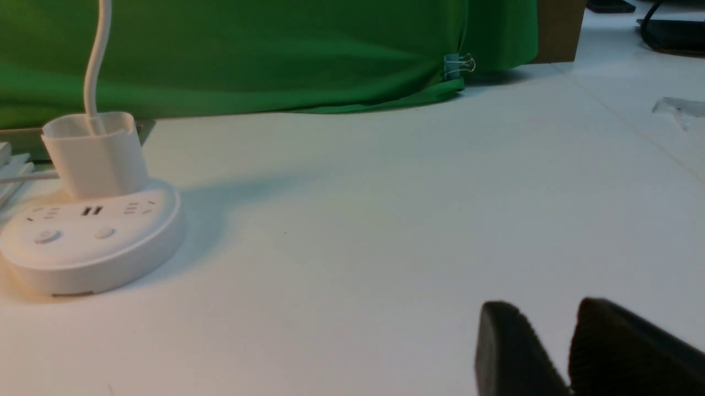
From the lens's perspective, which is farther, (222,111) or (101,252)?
(222,111)

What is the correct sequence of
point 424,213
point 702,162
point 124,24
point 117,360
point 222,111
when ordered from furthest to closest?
point 222,111 > point 124,24 > point 702,162 > point 424,213 > point 117,360

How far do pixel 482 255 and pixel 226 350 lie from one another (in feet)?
0.66

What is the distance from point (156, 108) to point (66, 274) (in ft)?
1.06

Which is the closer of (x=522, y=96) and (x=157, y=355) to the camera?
(x=157, y=355)

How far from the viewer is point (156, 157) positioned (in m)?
0.55

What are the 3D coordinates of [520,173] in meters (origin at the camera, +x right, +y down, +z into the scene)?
(0.166, -0.029, 0.495)

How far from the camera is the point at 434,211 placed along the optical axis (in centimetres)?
44.3

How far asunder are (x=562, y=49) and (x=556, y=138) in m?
0.30

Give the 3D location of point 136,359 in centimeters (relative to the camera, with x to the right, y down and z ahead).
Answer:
(-13.3, 9.7, 31.1)

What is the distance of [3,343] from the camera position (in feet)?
1.07

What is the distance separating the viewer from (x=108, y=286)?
36.3 cm

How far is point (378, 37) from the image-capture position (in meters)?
0.63

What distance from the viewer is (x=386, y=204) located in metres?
0.45

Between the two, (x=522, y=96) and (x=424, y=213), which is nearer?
(x=424, y=213)

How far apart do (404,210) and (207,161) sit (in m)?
0.23

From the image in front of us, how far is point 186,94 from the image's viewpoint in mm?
624

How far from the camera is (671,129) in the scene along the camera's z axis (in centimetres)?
57.1

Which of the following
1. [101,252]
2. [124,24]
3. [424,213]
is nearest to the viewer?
[101,252]

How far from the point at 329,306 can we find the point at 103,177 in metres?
0.22

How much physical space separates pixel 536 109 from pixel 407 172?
237mm

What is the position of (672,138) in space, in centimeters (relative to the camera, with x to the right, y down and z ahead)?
(35.2, -7.1, 55.2)

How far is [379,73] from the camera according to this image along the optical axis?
2.132 feet
